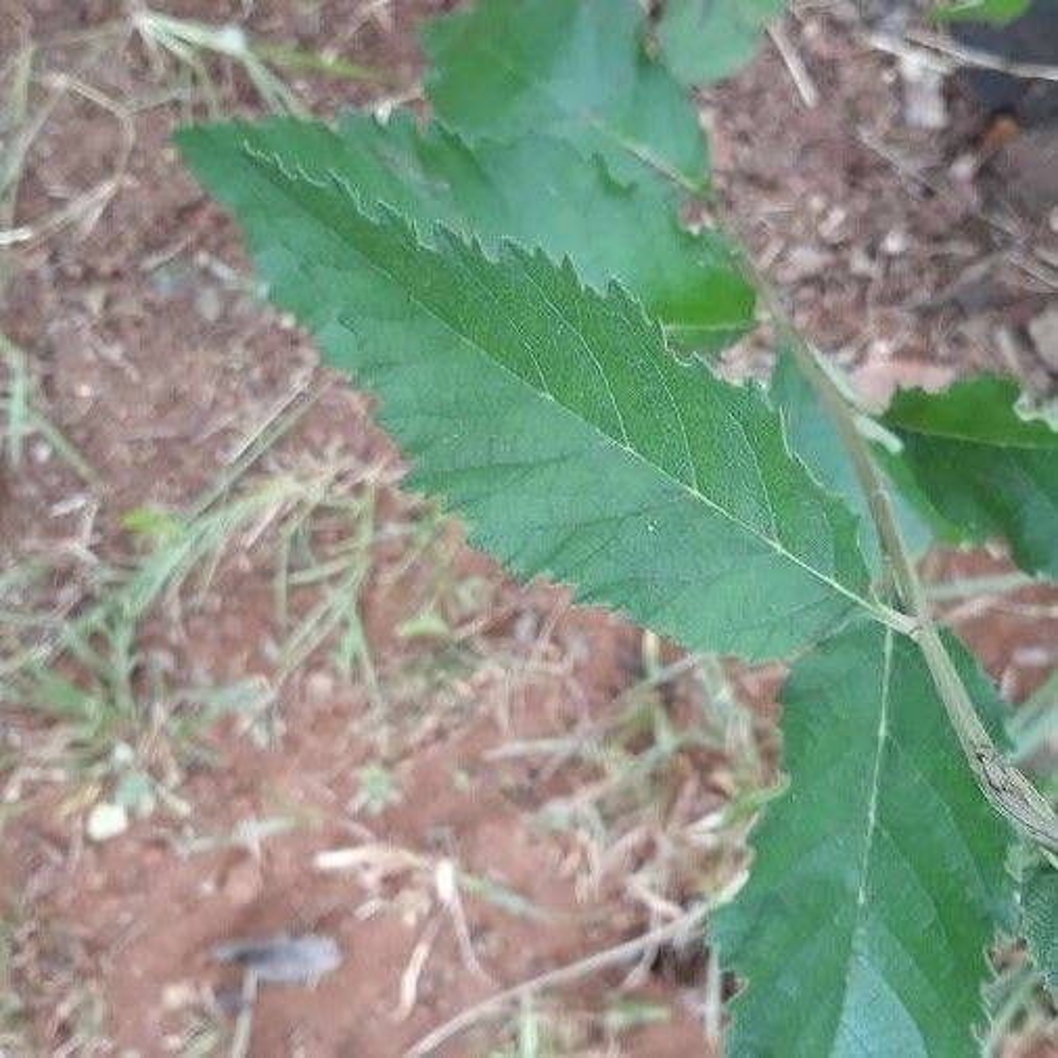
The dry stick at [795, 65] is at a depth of 0.56 metres.
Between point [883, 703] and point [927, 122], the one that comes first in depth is point [883, 703].
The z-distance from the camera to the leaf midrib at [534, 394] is 0.29 metres.
